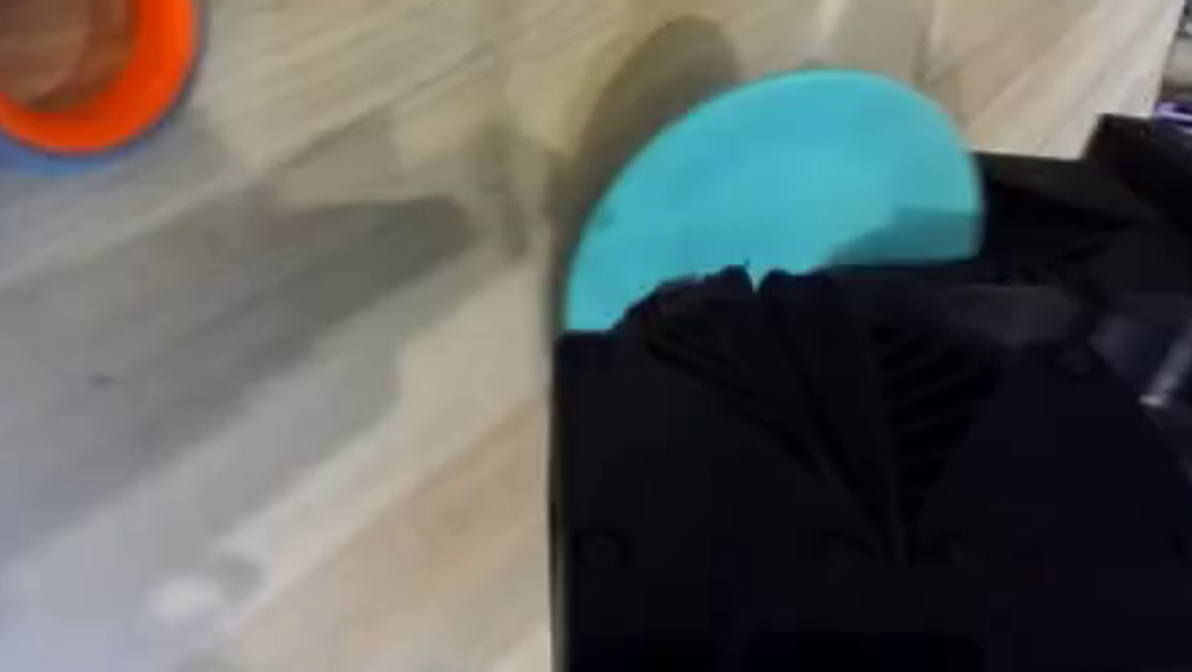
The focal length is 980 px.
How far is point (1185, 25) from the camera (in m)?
2.207
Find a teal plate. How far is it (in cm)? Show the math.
Position in the image: (810, 174)
Edges: (588, 223), (964, 147)
Size in pixels = √((964 - 588)² + (223 - 147)²) = 384 px
Real size ≈ 9.9 cm
Depth = focal length × real size / size in pixels = 980 × 9.9 / 384 = 25.3 cm
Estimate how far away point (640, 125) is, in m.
0.257
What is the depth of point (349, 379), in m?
0.202
